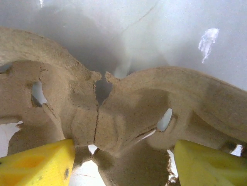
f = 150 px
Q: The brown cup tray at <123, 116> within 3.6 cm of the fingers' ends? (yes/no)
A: Yes.
